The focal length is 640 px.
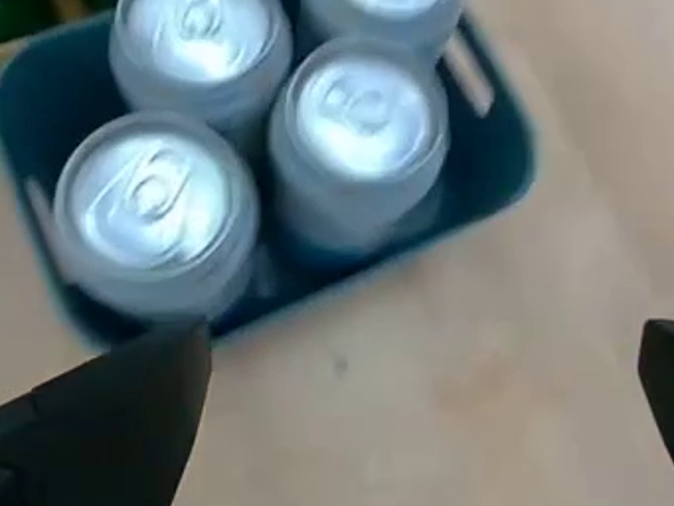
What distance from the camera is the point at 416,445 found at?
0.311m

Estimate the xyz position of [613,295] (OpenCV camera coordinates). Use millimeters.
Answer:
(150, 23, 343)

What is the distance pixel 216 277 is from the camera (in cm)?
20.9

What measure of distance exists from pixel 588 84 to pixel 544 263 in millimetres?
119

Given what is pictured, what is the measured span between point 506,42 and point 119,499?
35.9 cm

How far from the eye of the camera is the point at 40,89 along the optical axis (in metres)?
0.262

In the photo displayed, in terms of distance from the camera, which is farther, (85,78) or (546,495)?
(546,495)

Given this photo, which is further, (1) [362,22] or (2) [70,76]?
(2) [70,76]

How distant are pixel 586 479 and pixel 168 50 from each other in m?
0.274

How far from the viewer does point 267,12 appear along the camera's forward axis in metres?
0.222

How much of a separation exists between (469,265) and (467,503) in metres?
0.117

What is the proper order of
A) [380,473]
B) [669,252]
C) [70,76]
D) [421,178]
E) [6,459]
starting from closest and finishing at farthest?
[6,459] → [421,178] → [70,76] → [380,473] → [669,252]

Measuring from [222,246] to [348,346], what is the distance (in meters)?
0.131

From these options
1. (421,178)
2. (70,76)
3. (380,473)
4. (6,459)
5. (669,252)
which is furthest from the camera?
(669,252)

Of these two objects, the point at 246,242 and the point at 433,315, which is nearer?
the point at 246,242

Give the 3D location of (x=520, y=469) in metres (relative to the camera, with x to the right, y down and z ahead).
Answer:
(0.090, 0.106, 0.314)

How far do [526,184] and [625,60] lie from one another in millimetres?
180

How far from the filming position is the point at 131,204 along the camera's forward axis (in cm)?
19.9

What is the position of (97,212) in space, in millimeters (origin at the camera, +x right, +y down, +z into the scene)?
(-72, -12, 197)

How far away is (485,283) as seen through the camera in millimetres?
336

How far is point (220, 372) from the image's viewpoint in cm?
30.9

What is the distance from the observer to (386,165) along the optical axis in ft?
0.703

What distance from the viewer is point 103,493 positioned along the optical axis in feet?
0.247
